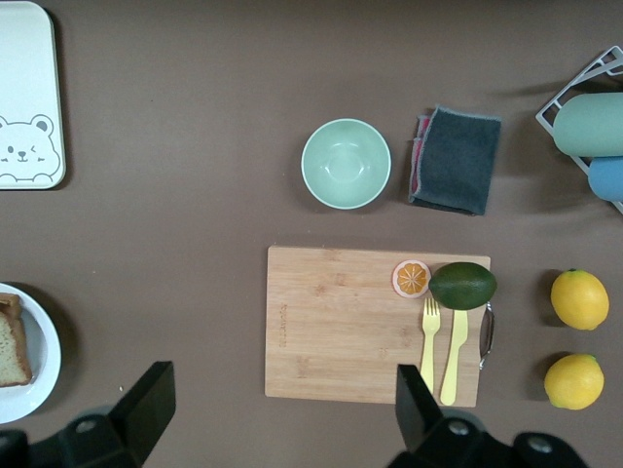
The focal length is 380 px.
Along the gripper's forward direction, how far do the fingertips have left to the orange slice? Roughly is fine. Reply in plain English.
The forward distance from the fingertips along the tool axis to the orange slice is 39 centimetres.
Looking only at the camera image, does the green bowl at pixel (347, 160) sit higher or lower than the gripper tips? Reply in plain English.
The green bowl at pixel (347, 160) is higher in the camera image.
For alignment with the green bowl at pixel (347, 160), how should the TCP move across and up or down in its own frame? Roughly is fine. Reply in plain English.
In the gripper frame, pointing the fingers straight at the green bowl at pixel (347, 160) calls for a shift of 6 centimetres to the right and 12 centimetres up.
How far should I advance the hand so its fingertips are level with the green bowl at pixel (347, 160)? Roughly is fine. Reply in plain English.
Measured along the approach axis, the fingertips are short of the green bowl by 40 centimetres.
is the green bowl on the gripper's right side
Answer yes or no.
Yes
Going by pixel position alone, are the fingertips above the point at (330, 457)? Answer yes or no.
Yes.
